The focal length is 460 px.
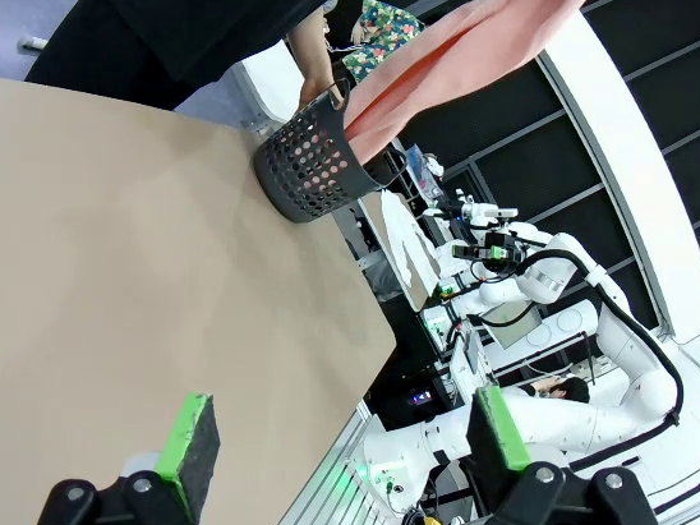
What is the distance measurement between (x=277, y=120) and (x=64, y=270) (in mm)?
893

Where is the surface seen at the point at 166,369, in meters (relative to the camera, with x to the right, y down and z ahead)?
(-0.193, 0.112, 0.454)

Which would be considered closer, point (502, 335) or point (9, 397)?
point (9, 397)

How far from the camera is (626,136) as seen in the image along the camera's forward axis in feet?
12.862

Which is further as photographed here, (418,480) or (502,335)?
(502,335)

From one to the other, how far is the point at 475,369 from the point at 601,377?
2220 mm

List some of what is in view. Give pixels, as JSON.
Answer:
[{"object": "towel", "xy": [450, 55]}]

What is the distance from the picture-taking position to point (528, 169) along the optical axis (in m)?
4.433

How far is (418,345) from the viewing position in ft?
6.776

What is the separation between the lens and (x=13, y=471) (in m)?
0.251

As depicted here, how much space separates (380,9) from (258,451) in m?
2.987

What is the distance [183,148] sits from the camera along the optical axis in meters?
0.686

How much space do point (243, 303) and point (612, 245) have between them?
4.708 meters

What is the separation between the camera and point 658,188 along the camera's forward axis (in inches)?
154.29

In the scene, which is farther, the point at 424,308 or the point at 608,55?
the point at 608,55

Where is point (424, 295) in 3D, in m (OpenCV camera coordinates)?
(0.364, 0.161, 2.239)

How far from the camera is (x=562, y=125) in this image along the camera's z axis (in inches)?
165.90

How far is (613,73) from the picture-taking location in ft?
12.539
